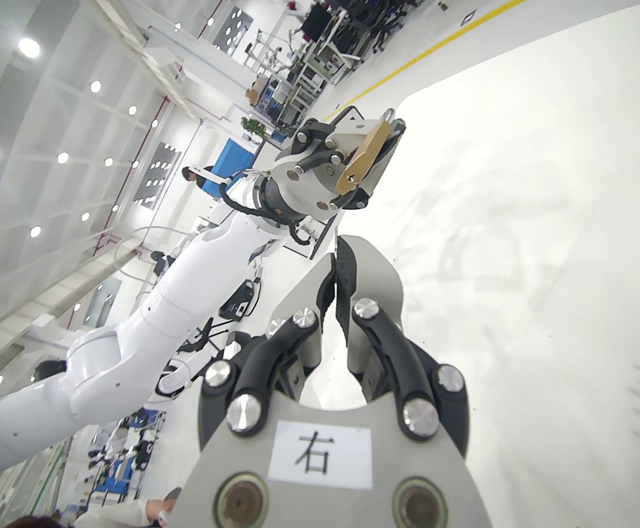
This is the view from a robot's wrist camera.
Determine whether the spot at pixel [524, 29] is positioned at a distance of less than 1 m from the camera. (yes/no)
No.
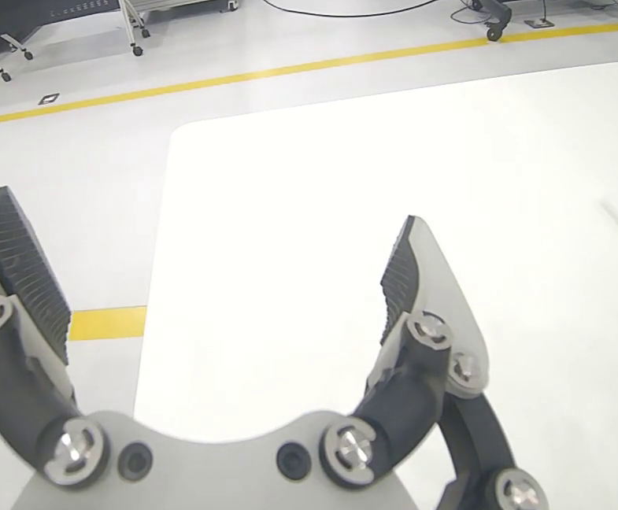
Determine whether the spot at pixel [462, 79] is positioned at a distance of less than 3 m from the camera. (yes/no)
Yes.
